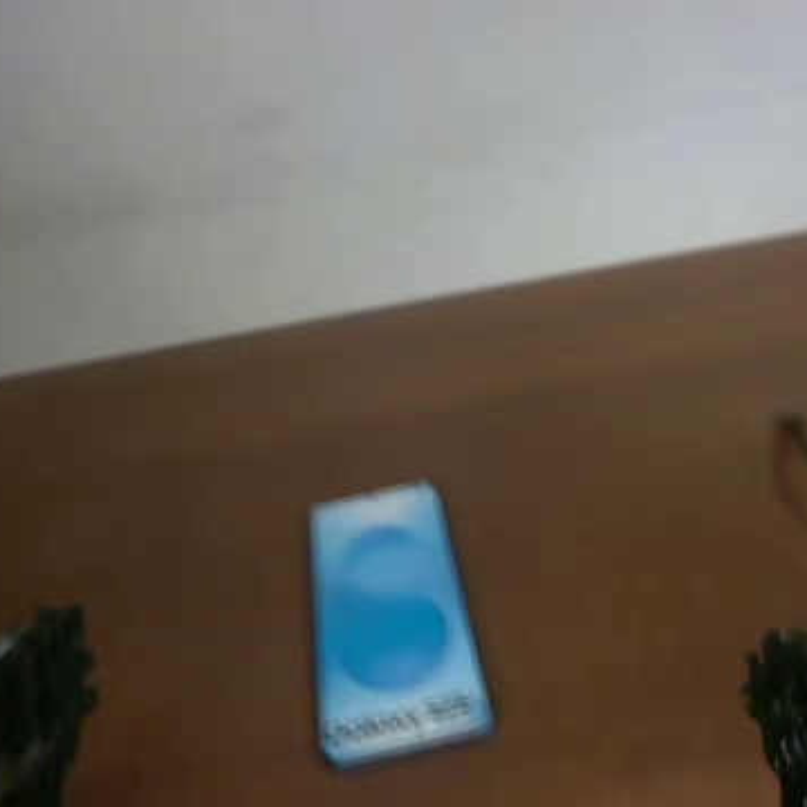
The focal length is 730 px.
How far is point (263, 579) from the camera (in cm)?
40.5
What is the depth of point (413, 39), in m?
0.509
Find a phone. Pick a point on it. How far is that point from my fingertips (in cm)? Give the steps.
Where the fingertips would meet: at (426, 662), depth ≈ 9.5 cm
Phone: at (404, 705), depth ≈ 32.3 cm
Forward = object depth − fingertip depth = 32.3 − 9.5 = 22.8 cm
Right of the fingertips ≈ -1.2 cm
Down from the fingertips ≈ 10.0 cm
Total distance = √(forward² + right² + down²) = √(22.8² + (-1.2)² + 10.0²) = 24.9 cm
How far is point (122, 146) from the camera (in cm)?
52.8
